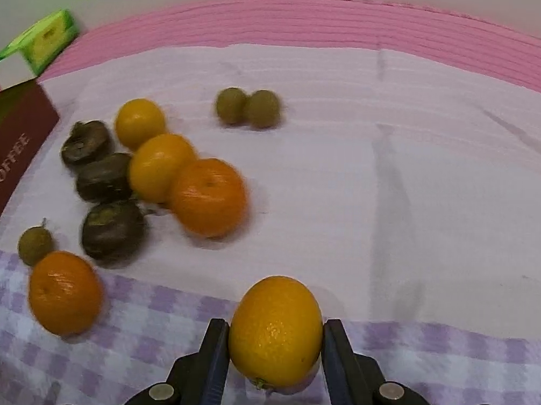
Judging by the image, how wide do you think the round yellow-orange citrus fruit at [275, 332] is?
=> About 32 mm.
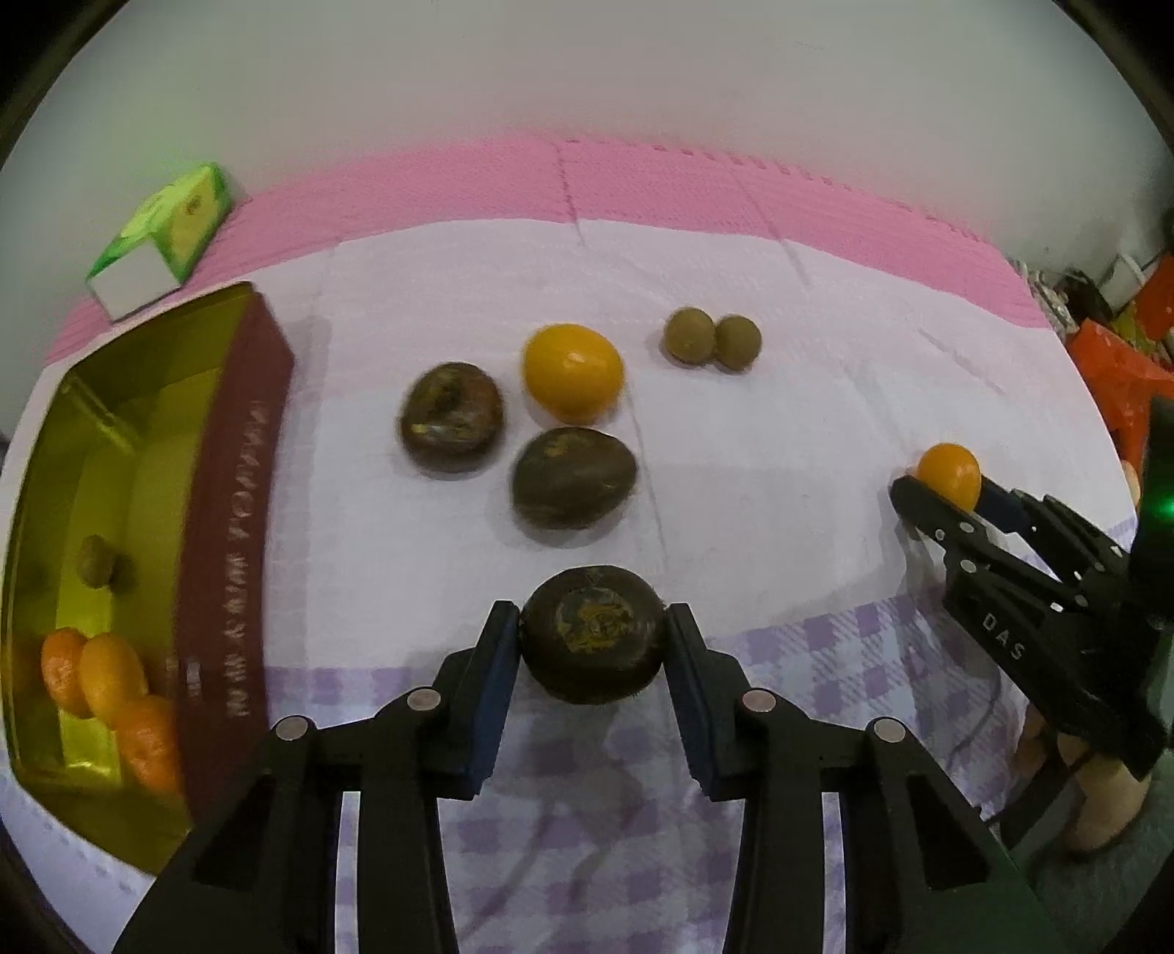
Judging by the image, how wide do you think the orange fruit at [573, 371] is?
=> About 35 mm.
